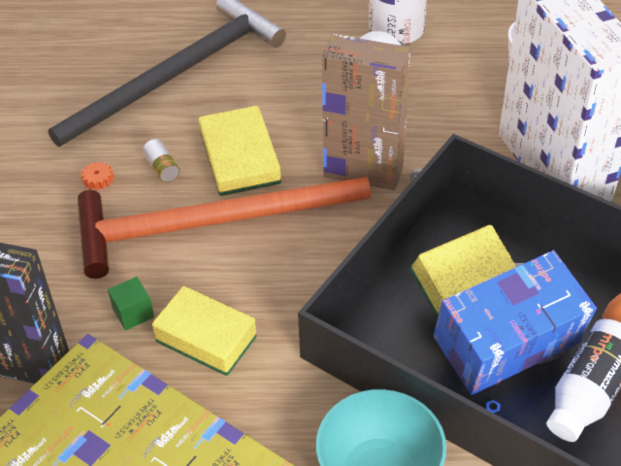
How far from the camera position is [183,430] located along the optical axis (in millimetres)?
982

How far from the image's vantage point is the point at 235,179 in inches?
48.74

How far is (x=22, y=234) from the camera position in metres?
1.22

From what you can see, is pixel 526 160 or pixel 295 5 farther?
pixel 295 5

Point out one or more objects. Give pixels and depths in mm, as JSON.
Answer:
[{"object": "box", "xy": [364, 110], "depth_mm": 1174}, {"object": "bottle", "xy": [588, 382], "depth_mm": 979}]

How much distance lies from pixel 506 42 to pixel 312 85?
26.7 cm

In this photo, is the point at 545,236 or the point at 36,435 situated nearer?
the point at 36,435

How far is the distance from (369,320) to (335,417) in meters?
0.15

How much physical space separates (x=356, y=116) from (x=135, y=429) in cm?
42.0

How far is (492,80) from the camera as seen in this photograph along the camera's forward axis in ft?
4.52

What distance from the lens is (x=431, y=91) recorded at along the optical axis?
1.37 metres

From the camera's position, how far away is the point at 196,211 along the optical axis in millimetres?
1204

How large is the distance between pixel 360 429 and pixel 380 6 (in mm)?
596

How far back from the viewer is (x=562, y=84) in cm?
112.3

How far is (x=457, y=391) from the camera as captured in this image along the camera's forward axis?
106.7 centimetres

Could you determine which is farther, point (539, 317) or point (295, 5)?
point (295, 5)

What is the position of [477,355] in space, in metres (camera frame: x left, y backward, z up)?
(-0.152, -0.985, -0.111)

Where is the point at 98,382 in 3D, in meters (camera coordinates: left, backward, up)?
(0.199, -1.019, -0.140)
